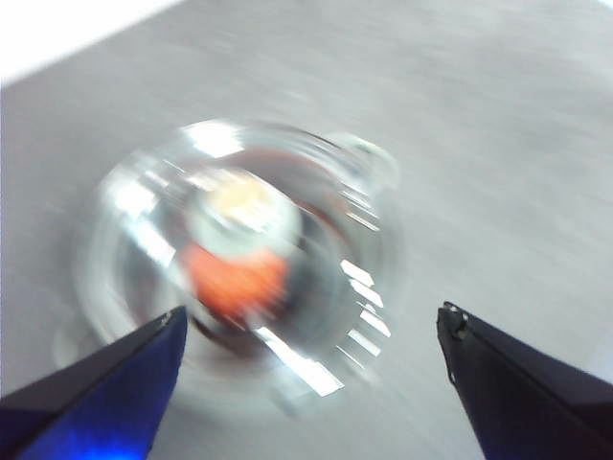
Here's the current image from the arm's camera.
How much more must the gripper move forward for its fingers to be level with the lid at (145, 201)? approximately 24.4 cm
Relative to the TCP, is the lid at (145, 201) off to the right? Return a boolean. false
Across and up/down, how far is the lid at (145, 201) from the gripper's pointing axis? left by 14.4 cm, down by 3.6 cm
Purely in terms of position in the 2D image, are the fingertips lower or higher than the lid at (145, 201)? lower
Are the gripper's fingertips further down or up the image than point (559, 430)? up
